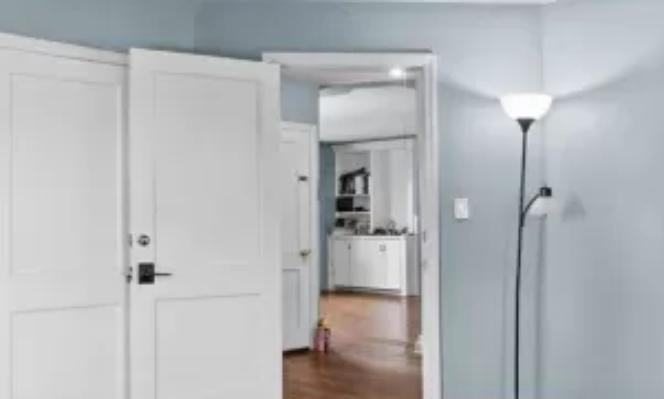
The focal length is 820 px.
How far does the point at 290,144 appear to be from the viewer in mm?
7310

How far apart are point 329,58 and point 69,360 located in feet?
7.57

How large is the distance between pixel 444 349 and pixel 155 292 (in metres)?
1.76

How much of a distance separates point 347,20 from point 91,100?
1.63 metres

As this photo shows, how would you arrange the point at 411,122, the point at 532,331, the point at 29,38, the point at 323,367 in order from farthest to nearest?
the point at 411,122
the point at 323,367
the point at 532,331
the point at 29,38

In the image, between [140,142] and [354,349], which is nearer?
[140,142]

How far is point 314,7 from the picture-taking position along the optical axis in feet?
16.5

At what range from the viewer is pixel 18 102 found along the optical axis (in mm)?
4094

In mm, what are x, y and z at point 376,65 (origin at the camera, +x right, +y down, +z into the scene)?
(273, -823, 5060)

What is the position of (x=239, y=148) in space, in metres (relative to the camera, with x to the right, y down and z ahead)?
(-0.54, -0.29, 4.79)

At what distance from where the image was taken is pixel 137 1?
4703 mm

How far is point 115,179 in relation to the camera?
4.45 meters

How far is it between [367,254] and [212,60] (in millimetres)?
8500

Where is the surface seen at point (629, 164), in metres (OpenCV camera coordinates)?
(1.69, -0.20, 4.62)

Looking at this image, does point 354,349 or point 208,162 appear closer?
point 208,162

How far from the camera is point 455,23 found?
505cm

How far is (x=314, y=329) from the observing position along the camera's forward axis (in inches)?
295

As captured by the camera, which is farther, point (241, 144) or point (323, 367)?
point (323, 367)

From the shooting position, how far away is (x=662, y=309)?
14.5 ft

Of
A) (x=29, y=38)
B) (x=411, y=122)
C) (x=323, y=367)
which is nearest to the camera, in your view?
(x=29, y=38)

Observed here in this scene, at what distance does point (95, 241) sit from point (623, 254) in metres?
2.93

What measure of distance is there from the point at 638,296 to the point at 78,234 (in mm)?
3080

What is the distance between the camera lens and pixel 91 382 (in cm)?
430
